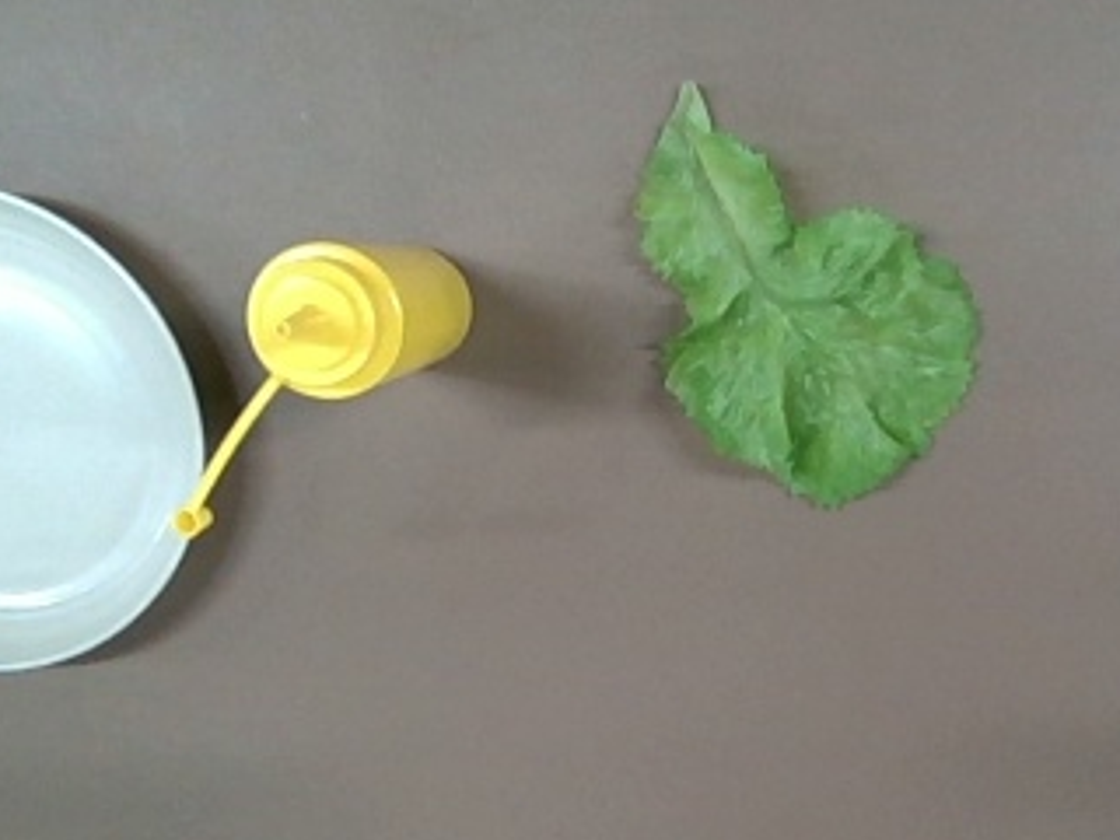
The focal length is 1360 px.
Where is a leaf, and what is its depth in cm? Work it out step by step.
Pixel: (820, 355)
Edges: (641, 224), (940, 425)
Apparent size = √((940 - 641)² + (425 - 224)²) = 360 px
Actual size ≈ 14.4 cm
Distance from the camera = focal length · actual size / apparent size = 1360 · 14.4 / 360 = 54.4 cm
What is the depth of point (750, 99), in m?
0.53
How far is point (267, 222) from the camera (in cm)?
54.5
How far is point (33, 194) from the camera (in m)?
0.54
